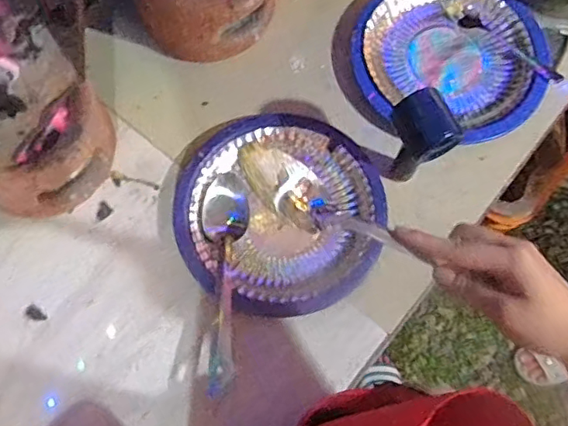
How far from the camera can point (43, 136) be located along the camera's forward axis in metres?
0.607

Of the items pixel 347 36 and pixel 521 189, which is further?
pixel 521 189

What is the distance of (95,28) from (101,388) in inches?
18.66

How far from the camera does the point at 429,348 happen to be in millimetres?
1371

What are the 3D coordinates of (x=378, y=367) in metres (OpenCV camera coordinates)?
(0.228, 0.373, 1.342)

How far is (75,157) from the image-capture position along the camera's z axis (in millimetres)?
603

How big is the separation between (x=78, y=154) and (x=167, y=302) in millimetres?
197

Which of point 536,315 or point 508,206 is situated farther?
point 508,206

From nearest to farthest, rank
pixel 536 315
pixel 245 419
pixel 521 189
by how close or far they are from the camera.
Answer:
pixel 536 315 → pixel 245 419 → pixel 521 189

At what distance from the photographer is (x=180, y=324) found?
0.644 m

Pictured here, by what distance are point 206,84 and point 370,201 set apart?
0.273 meters

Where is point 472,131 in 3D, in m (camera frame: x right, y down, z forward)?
(0.238, -0.103, 0.708)

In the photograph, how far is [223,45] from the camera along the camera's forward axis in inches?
28.73

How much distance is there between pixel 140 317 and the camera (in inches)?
25.50

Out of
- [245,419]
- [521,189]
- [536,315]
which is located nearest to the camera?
[536,315]

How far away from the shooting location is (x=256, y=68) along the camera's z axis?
76.6 centimetres

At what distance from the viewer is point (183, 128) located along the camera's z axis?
724mm

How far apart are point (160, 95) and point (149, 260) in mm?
225

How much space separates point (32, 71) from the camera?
0.508 metres

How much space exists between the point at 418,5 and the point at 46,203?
55.4 centimetres

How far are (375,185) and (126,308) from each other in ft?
1.094

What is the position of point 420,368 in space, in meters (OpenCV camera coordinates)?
(0.334, 0.379, 1.358)

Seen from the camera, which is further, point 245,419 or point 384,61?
point 384,61
